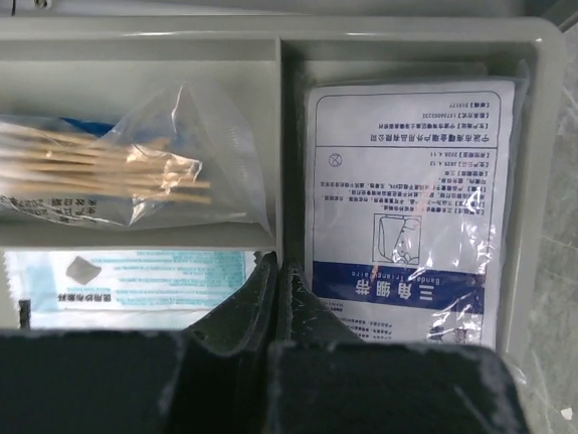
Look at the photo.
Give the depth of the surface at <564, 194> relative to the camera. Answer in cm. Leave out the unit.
27.8
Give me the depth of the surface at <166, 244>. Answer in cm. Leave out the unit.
15.1
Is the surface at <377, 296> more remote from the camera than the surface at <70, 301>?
No.
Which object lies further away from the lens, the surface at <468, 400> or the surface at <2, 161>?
surface at <2, 161>
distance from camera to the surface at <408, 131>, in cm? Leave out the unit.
12.8
